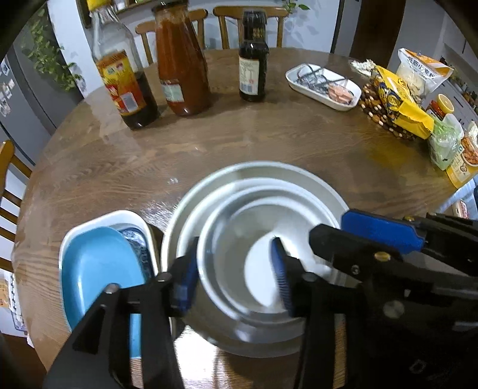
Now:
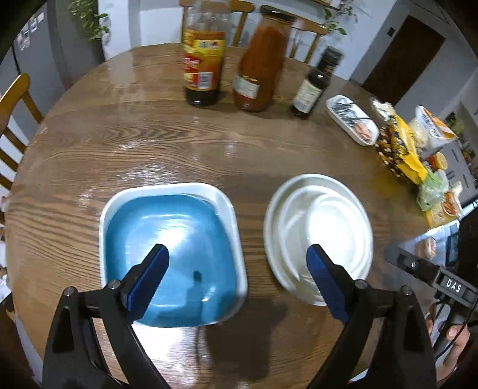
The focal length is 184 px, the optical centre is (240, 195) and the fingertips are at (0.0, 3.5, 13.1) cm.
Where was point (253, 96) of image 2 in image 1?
[182, 98]
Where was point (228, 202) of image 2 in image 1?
[146, 227]
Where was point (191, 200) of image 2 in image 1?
[111, 231]
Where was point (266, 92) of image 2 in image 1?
[195, 89]
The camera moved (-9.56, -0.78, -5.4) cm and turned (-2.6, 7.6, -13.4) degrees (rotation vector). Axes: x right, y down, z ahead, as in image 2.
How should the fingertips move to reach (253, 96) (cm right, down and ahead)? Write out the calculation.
Same point in image 1: (182, 98)
Lens distortion: too large to triangulate
Depth ≈ 26.3 cm
Right of the camera ≈ 2.1 cm
Down from the camera ≈ -15.8 cm
From the fingertips = (right, down, depth) − fingertips = (2.1, -15.8, 26.3) − (0.0, 3.5, 13.1) = (2.1, -19.3, 13.2) cm
If I closed now, would that point be between the fingertips? no
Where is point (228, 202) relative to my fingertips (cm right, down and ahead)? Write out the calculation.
Same point in image 1: (146, 227)
Lens distortion: too large to triangulate
Depth ≈ 19.4 cm
Right of the camera = (x − centre x) × depth ÷ focal length = (228 − 240) × 19.4 ÷ 184 = -1.3 cm
Down from the camera = (y − centre y) × depth ÷ focal length = (202 − 195) × 19.4 ÷ 184 = 0.7 cm
From the fingertips = (right, down, depth) − fingertips = (-1.3, 0.7, 19.4) − (0.0, 3.5, 13.1) = (-1.3, -2.8, 6.3) cm
If I closed now, would that point be between the fingertips? no
